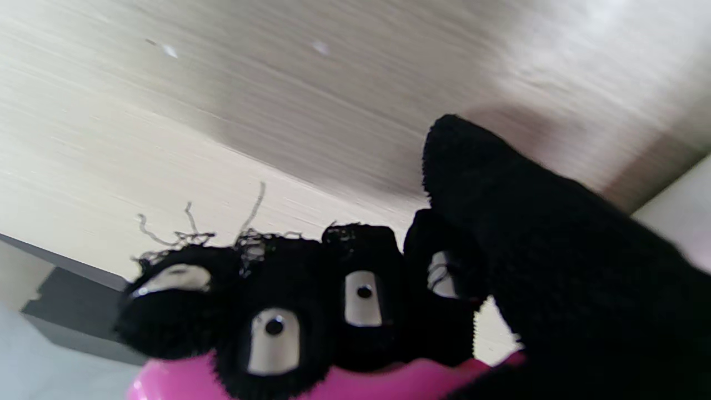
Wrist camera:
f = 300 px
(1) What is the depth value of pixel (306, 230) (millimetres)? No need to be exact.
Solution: 168
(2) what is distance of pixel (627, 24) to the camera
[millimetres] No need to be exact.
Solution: 66
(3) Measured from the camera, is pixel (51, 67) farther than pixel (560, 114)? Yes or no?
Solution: yes
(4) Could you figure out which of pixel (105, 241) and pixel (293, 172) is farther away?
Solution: pixel (105, 241)
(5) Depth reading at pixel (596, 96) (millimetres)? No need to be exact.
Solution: 79
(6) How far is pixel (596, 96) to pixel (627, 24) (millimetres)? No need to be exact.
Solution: 18
